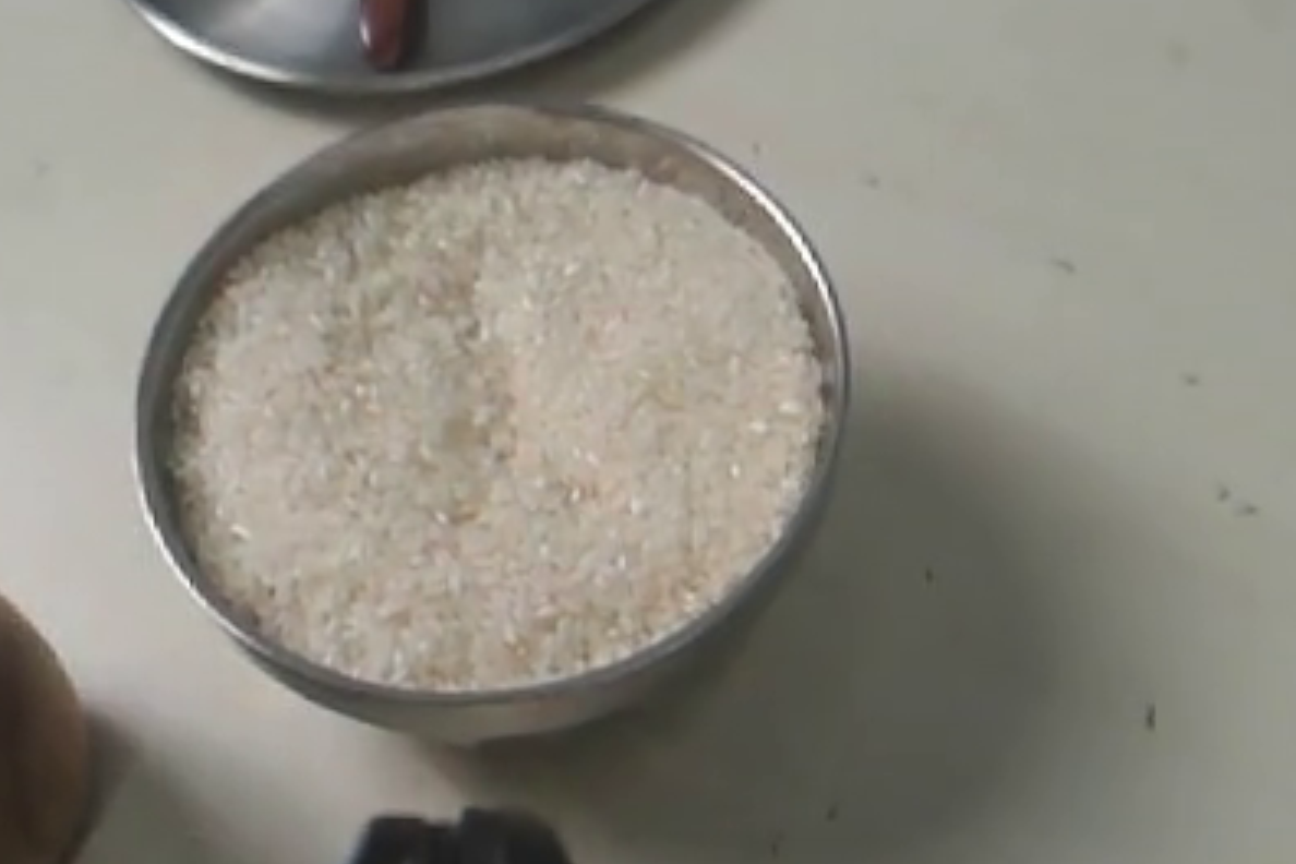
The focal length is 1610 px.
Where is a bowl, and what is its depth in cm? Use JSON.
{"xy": [391, 155], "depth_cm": 34.6}
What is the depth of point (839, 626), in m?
0.341
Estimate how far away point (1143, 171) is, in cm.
38.8
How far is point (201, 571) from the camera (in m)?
0.303
